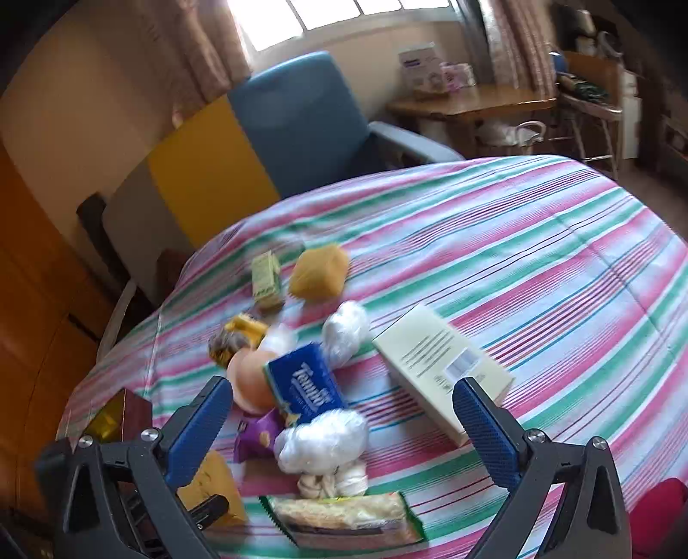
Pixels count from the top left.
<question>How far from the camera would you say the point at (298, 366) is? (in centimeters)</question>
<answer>22.0</answer>
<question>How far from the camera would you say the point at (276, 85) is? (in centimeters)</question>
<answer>62.9</answer>
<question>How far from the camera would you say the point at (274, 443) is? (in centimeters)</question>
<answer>20.0</answer>
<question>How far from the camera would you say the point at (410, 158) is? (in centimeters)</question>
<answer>59.7</answer>
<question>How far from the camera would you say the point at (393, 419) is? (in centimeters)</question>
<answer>20.2</answer>
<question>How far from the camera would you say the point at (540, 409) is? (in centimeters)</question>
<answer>15.1</answer>
